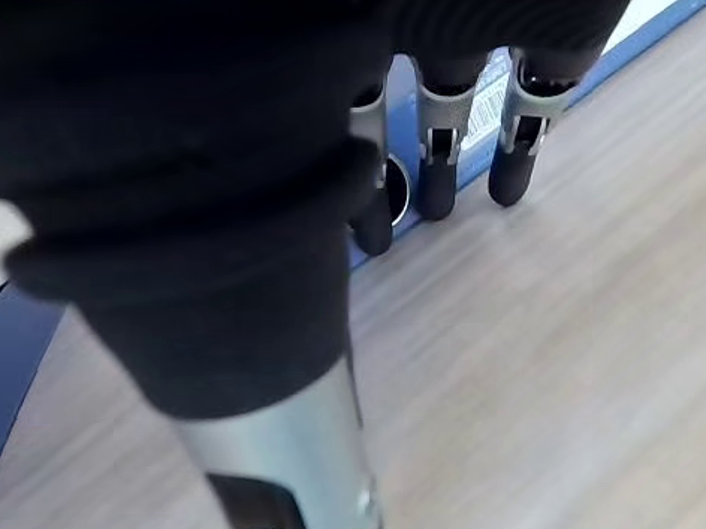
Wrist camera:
(1) I'd like the distance from the camera to the point at (240,463). (Unit: centimeters)
Solution: 6.0 cm
(2) What's the front-to-back distance from the point at (450,407) to the point at (631,117), relative to the camera (centimeters)?
Solution: 5.0 cm
(3) Camera-to-point at (406,38) range (centimeters)?
Solution: 7.3 cm
(4) what depth is the point at (126,111) at
(Unit: centimeters)
Solution: 4.3 cm
(5) Do you think the point at (699,446) or the point at (615,366) is closer to the camera?
Solution: The point at (699,446)
(6) What's the straight distance from the point at (240,463) over to the point at (450,407) (centimeters)?
Solution: 6.3 cm
